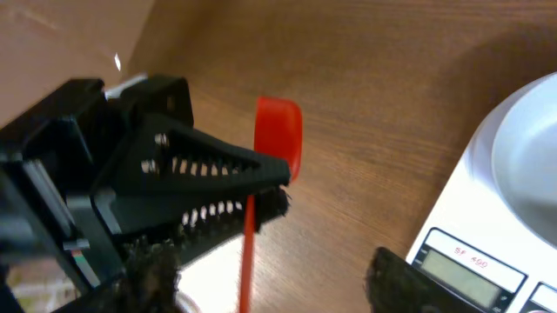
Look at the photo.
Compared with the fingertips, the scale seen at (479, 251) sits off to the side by 6.3 in to the right.
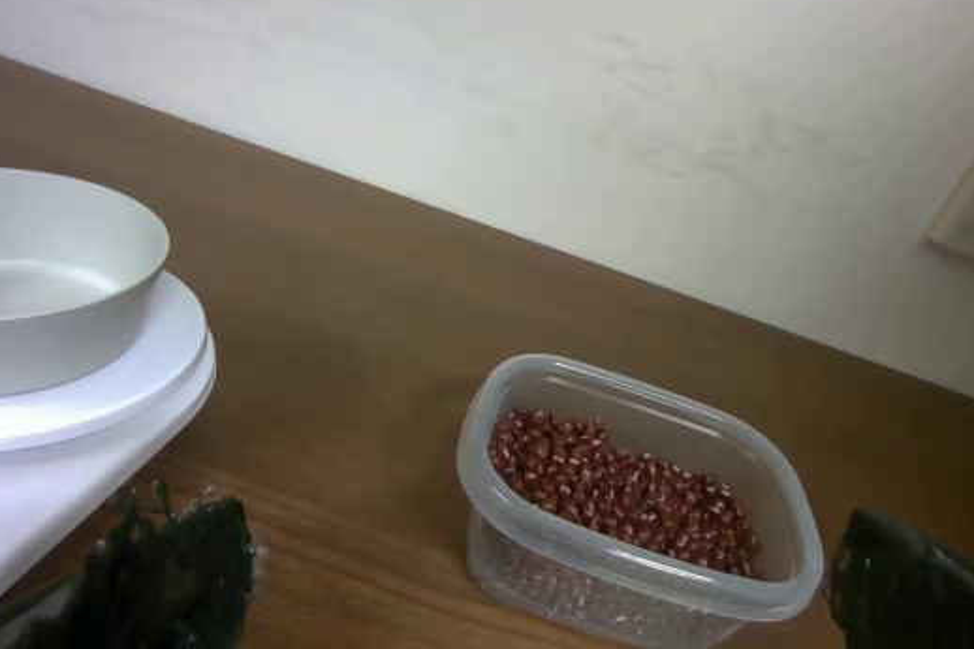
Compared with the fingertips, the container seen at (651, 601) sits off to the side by 1.6 in to the right.
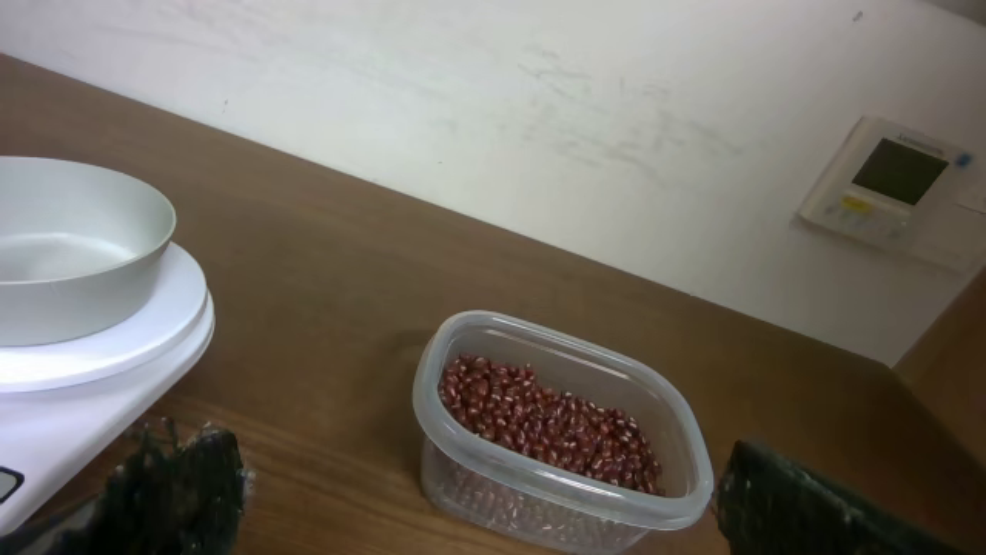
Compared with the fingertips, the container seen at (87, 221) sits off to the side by 9.4 in to the left.
